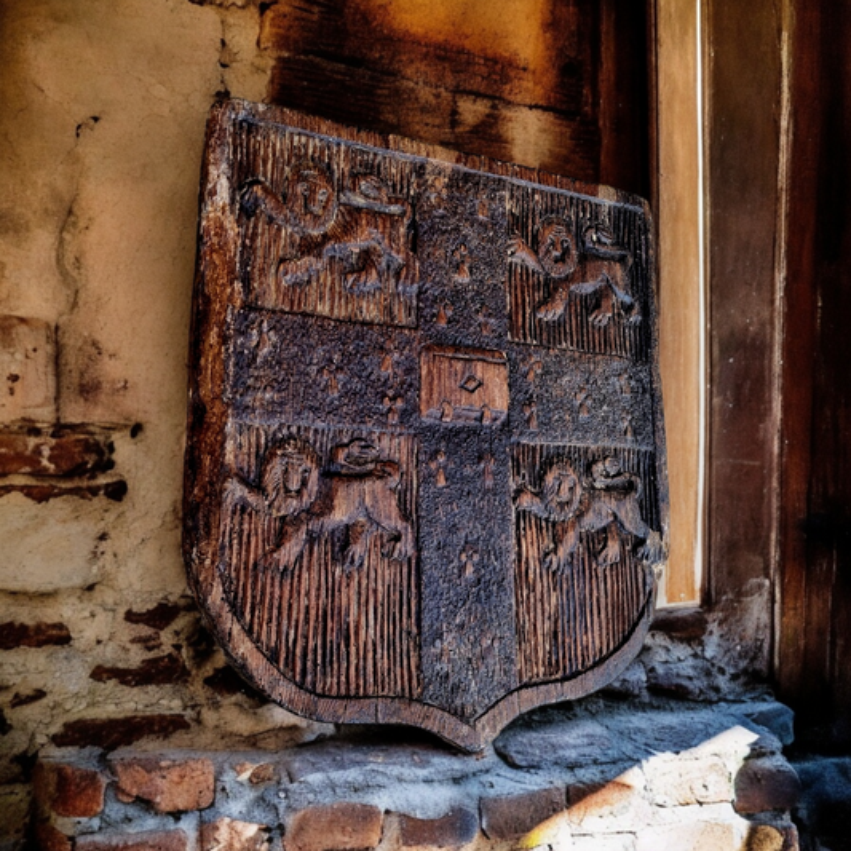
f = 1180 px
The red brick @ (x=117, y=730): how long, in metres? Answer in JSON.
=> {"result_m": 0.19}
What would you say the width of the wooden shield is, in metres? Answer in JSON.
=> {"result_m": 0.69}
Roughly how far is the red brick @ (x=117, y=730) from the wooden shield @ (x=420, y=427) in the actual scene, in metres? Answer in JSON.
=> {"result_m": 0.60}
